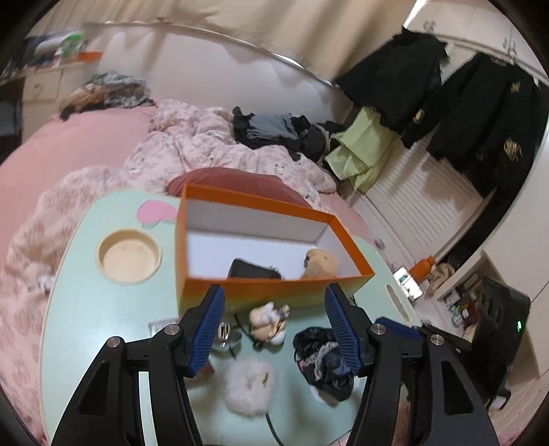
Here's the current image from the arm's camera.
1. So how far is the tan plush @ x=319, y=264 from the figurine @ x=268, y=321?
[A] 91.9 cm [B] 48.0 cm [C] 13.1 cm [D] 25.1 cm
[C]
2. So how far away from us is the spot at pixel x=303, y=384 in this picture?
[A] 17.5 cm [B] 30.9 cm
[A]
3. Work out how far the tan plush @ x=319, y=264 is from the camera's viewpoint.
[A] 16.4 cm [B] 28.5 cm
[B]
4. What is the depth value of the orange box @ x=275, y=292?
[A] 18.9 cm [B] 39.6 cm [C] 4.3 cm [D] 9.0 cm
[A]
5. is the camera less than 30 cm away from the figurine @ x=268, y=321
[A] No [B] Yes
[B]
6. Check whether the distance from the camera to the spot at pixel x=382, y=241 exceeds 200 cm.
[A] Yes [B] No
[B]
